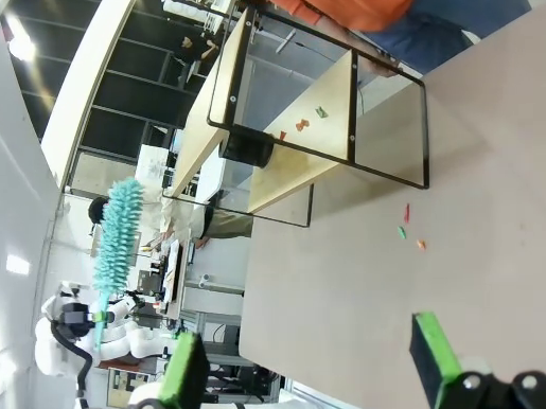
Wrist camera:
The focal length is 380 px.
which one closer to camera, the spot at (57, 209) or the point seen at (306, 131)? The point seen at (306, 131)
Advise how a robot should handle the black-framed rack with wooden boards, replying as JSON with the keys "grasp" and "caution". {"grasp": "hold it firmly by the black frame", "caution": "keep it level so the small items on the boards don't slide off"}
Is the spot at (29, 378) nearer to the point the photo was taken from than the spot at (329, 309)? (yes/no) No
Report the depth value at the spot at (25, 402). 4.47 meters
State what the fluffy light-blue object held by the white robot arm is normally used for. Dusting surfaces
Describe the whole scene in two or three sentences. The view is turned sideways and shows a plain pale tabletop with a black-framed rack holding light wooden boards, with small colorful pieces scattered on the table and a board. A person in an orange top and blue trousers is next to the table, and a white robot arm holds a fluffy light-blue item. Cluttered work areas fill the background, and green-and-black gripper fingers show at the edge of the photo.
